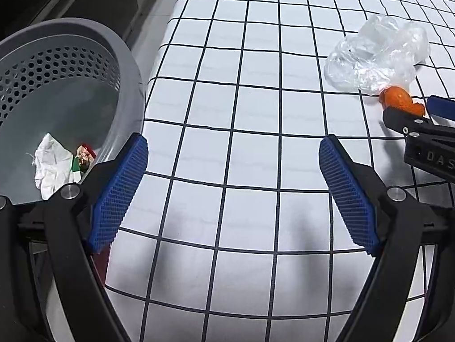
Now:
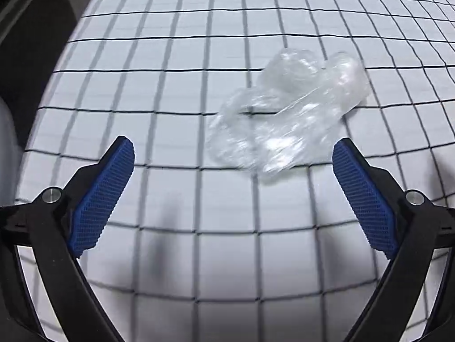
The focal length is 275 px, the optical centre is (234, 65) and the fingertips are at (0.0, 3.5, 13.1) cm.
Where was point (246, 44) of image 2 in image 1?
[339, 14]
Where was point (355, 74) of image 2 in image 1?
[422, 36]
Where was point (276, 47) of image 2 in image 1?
[361, 19]
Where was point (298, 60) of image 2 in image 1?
[387, 23]
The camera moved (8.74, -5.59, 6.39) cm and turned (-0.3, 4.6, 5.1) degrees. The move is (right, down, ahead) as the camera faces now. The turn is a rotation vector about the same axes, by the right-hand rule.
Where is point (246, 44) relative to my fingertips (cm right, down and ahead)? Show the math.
In image 1: (339, 14)
Lens distortion: too large to triangulate
Depth ≈ 27.3 cm
Right of the camera = (x − centre x) × depth ÷ focal length = (246 − 234) × 27.3 ÷ 275 = 1.2 cm
Down from the camera = (y − centre y) × depth ÷ focal length = (44 − 65) × 27.3 ÷ 275 = -2.1 cm
Offset = (right, down, depth) − fingertips = (1.2, -2.1, 27.3) − (0.0, 3.5, 13.1) = (1.2, -5.6, 14.2) cm
Would closing now pinch that exact spot? no
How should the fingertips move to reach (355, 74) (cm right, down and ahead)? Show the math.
In image 1: (422, 36)
Lens distortion: too large to triangulate
Depth ≈ 20.0 cm
Right of the camera ≈ 9.5 cm
Down from the camera ≈ 0.7 cm
Offset = (right, down, depth) − fingertips = (9.5, 0.7, 20.0) − (0.0, 3.5, 13.1) = (9.5, -2.8, 6.9) cm
Would closing now pinch that exact spot? no
